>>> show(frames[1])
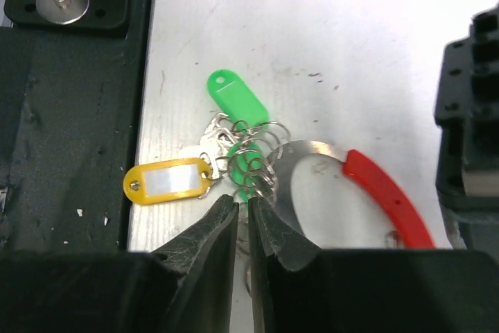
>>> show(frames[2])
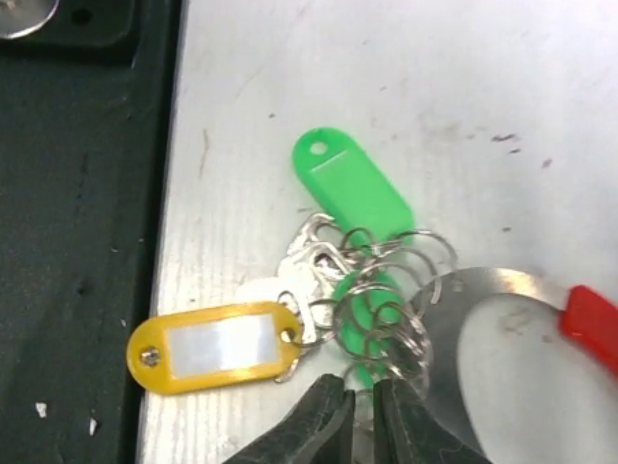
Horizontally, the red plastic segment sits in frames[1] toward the right.
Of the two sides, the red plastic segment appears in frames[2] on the right.
